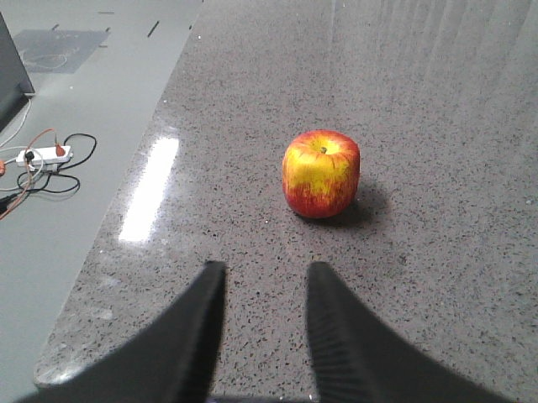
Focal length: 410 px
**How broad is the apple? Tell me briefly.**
About 6.4 centimeters across.

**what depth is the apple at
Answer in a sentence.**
The depth is 33.2 centimeters.

